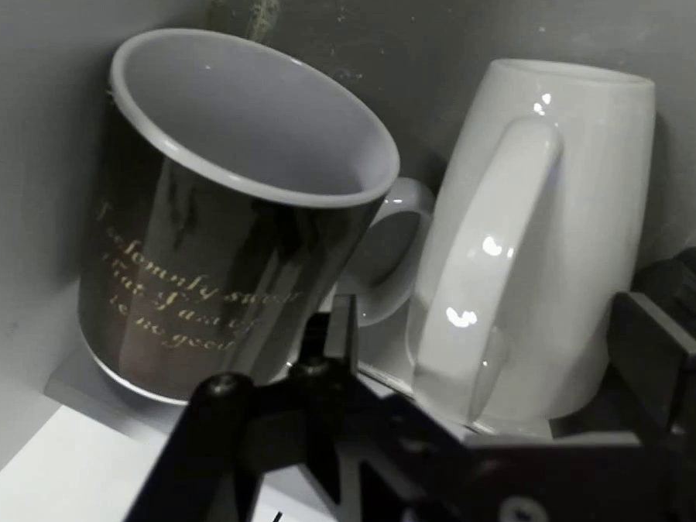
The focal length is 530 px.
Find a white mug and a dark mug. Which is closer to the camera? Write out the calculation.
White mug: at (489, 336), depth ≈ 12.6 cm
Dark mug: at (231, 108), depth ≈ 18.2 cm
Compare the depths: 12.6 < 18.2
Closer to the camera: white mug
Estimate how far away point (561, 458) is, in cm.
8.4
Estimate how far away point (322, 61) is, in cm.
19.3
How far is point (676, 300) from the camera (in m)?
0.17
